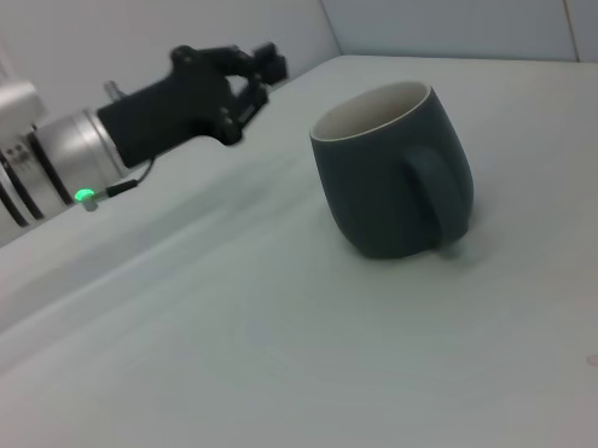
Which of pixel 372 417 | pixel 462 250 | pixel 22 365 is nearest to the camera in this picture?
pixel 372 417

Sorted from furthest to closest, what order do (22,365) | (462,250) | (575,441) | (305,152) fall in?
(305,152) > (22,365) > (462,250) > (575,441)

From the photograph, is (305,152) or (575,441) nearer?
(575,441)

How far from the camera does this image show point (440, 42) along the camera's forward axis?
2.492 feet

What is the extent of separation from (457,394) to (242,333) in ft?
0.535

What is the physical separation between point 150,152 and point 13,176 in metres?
0.091

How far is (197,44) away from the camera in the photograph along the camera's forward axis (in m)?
0.871

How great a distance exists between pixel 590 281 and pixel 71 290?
1.403ft

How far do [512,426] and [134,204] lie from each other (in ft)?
1.735

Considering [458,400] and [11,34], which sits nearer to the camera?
[458,400]

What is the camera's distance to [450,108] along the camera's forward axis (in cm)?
65.0

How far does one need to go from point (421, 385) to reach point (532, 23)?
1.328 feet

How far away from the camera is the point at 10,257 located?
2.511 feet

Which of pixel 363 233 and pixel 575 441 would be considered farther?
pixel 363 233

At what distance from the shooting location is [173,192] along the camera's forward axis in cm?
74.4

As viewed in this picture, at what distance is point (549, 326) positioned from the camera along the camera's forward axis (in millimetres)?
355

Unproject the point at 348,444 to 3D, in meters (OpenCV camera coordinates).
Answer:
(0.023, 0.103, 0.338)

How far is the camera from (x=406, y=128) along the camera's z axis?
1.372ft

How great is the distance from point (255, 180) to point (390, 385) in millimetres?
356

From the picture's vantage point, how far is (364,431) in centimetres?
34.2

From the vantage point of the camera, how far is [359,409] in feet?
1.168

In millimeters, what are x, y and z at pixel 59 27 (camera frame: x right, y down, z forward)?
(-254, -209, 798)

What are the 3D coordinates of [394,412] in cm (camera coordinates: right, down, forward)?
(4.5, 9.0, 34.5)
